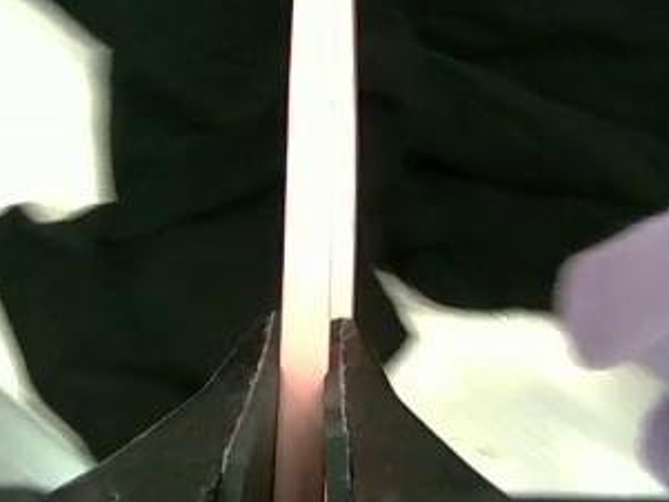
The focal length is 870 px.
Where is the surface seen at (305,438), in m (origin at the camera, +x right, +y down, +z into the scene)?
(-0.003, 0.020, 0.093)

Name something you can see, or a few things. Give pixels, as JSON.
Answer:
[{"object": "pink plastic clothes hanger", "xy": [321, 25]}]

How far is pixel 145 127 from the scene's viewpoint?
0.402 meters

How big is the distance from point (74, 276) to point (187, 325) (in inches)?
2.29

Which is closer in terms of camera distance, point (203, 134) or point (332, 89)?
point (332, 89)

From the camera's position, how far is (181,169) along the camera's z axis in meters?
0.394

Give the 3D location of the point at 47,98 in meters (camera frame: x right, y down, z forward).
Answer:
(-0.136, -0.072, 0.414)

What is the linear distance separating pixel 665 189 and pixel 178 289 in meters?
0.213

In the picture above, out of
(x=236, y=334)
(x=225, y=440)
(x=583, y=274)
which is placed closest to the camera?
(x=225, y=440)

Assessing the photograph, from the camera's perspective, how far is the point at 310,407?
0.330ft

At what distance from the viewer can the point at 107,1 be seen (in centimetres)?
41.4

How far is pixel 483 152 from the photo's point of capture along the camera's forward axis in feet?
1.231

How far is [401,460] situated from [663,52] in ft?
1.157

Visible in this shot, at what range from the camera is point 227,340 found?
375 millimetres

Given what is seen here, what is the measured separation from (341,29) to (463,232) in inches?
9.33

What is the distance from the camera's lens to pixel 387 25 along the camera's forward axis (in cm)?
39.7

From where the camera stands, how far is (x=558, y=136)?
374 mm

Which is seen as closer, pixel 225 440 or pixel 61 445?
pixel 225 440
